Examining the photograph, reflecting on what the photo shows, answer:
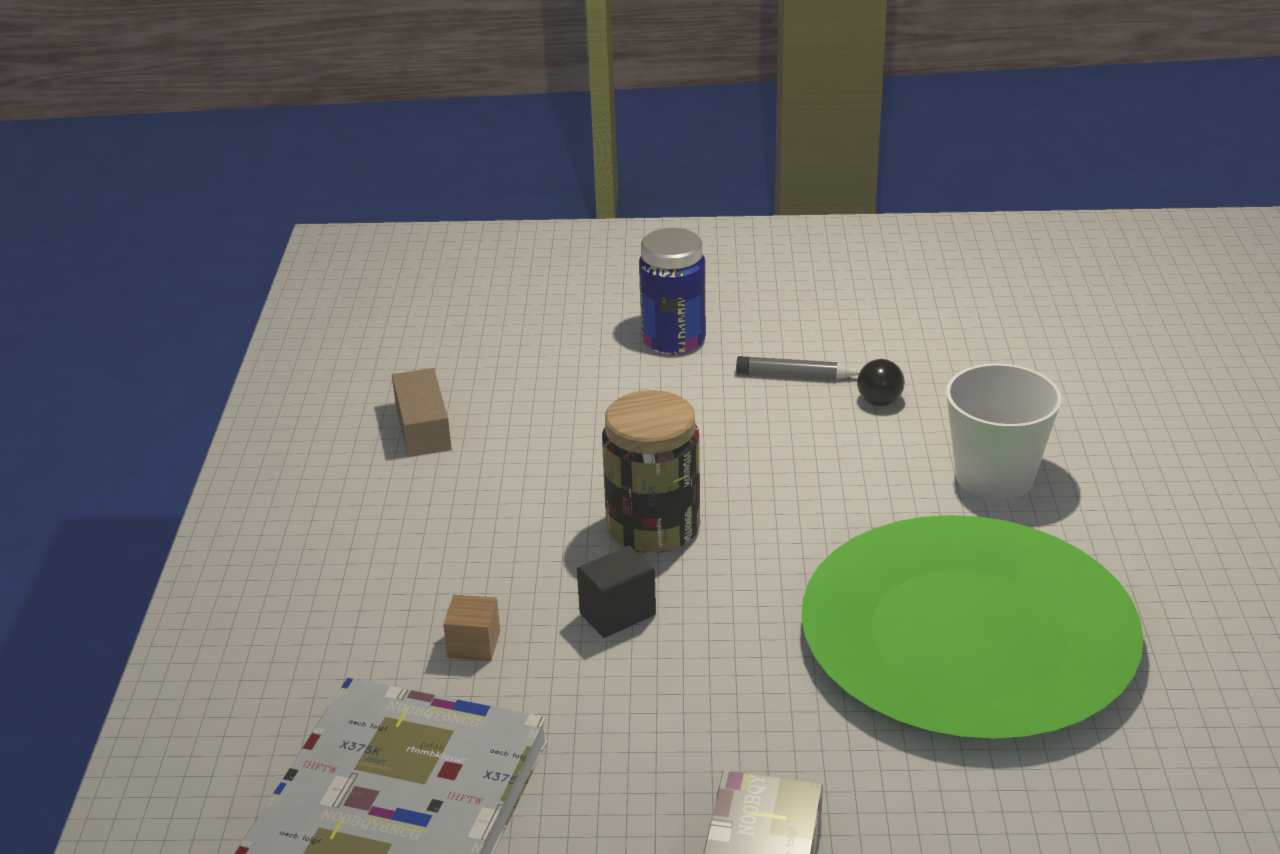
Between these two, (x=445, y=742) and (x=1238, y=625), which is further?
(x=1238, y=625)

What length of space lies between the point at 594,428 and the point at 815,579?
0.292 meters

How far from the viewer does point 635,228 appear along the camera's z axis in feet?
5.953

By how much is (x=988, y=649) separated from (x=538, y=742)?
33.7cm

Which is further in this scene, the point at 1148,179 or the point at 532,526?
the point at 1148,179

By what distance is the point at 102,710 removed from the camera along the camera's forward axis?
2125 mm

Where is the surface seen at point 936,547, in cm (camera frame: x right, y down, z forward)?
(23.2, 9.4, 134.5)

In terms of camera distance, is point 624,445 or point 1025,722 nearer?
point 1025,722

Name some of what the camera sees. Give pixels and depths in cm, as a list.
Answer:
- block [616, 591]: 126.6 cm
- ball [880, 382]: 150.0 cm

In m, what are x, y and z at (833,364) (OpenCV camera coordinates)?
(0.175, -0.056, 1.555)

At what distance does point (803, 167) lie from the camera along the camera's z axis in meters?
2.683

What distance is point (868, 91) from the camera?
2.609 metres

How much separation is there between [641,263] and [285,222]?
1.749 m

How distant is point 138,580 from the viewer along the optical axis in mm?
2332

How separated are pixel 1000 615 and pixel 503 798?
40.7 cm

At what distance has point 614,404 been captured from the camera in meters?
1.340

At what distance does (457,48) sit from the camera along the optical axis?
3558mm

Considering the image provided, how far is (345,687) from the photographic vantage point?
1.215 m
